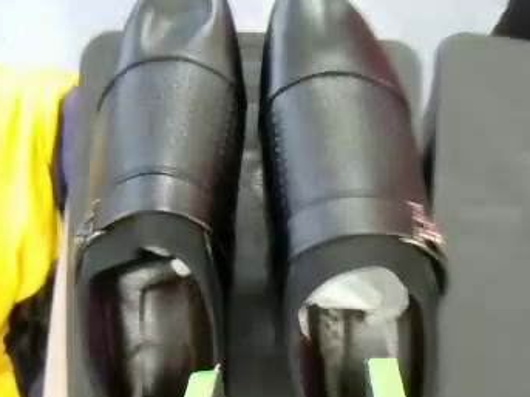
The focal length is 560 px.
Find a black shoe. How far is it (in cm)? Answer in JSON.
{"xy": [155, 235], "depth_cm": 23.1}
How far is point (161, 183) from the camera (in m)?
0.24
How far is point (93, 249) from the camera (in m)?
0.24
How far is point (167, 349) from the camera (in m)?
0.30
